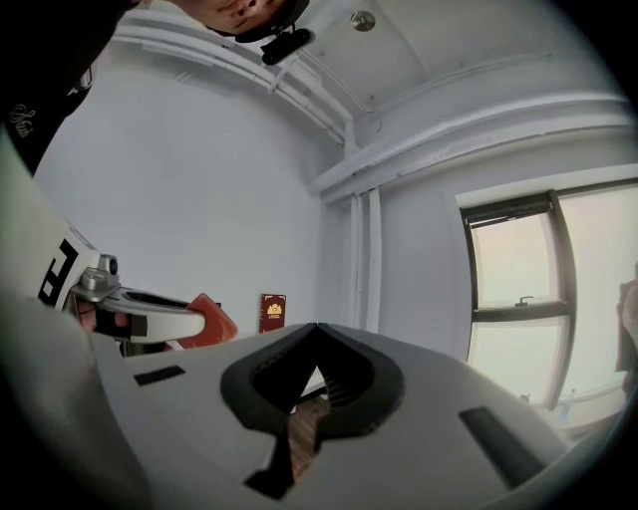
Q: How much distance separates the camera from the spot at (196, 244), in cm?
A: 76.0 centimetres
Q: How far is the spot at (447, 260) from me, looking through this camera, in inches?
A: 34.4 inches
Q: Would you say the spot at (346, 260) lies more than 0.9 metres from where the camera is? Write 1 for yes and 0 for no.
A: 1
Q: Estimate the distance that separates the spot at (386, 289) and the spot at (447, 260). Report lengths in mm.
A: 518 millimetres
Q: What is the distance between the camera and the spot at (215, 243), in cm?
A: 84.0 centimetres
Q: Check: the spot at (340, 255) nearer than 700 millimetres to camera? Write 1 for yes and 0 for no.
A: 0
